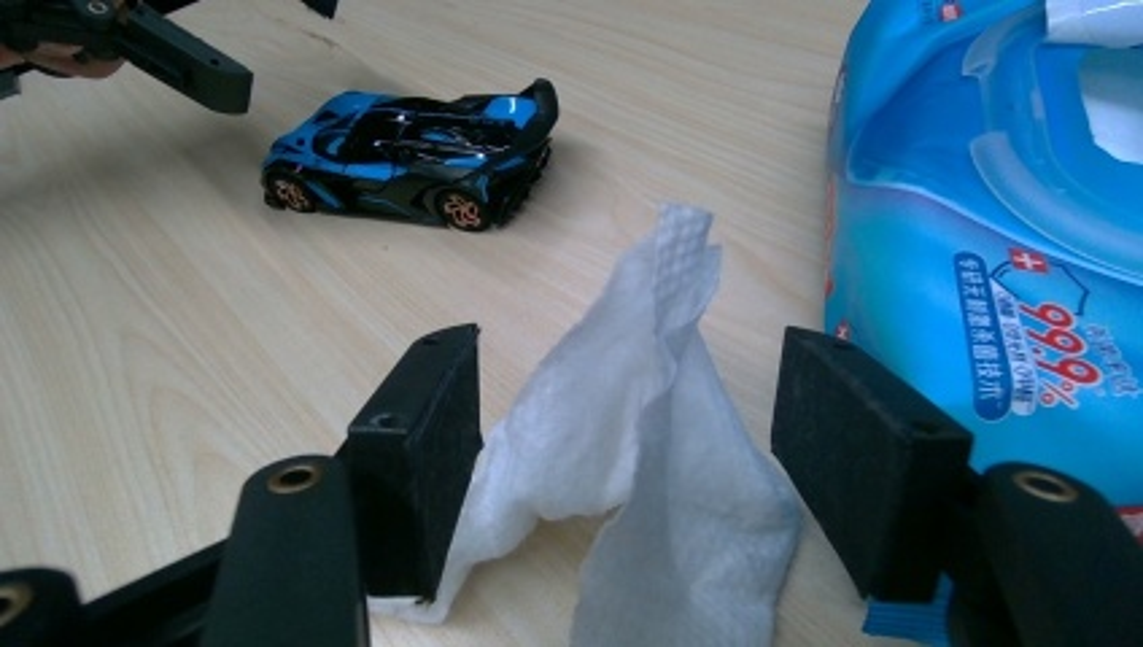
**Question:** Counting items across the picture from one side, which side, right or left, should you count from for the car at (419, 160) to be counted after the wipe at (621, 435)?
**Answer:** right

**Question:** Which way would a fan aimed from the car at (419, 160) at the wipe at (621, 435) push the air, left or right as seen by the camera?
**Answer:** right

**Question:** If a second camera were placed far out along the first camera's view direction, facing back at it, which object would it see as more distant, the car at (419, 160) or the wipe at (621, 435)?
**Answer:** the wipe

**Question:** Is it correct to say that the car at (419, 160) sits nearer to the camera than the wipe at (621, 435)?
**Answer:** no

